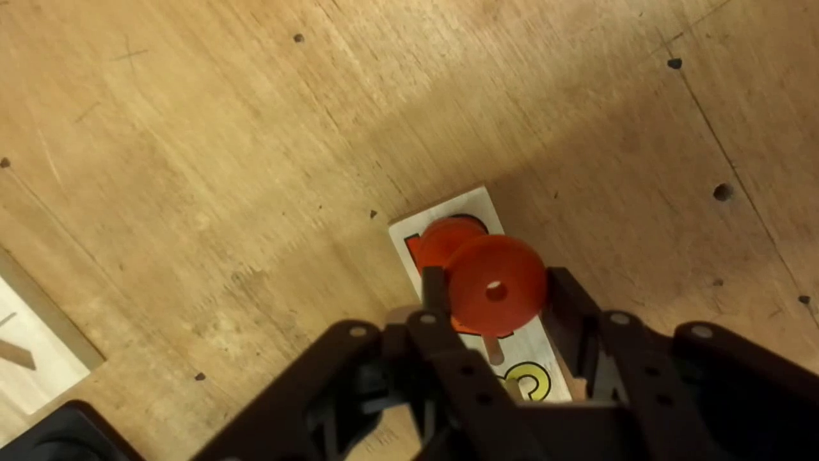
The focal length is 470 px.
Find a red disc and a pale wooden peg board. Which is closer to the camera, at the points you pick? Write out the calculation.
Red disc: pixel (496, 269), depth ≈ 16.1 cm
Pale wooden peg board: pixel (530, 360), depth ≈ 26.4 cm
Depths: 16.1 < 26.4
Closer: red disc
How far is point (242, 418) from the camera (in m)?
0.089
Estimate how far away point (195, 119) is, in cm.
23.7
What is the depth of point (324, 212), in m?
0.248
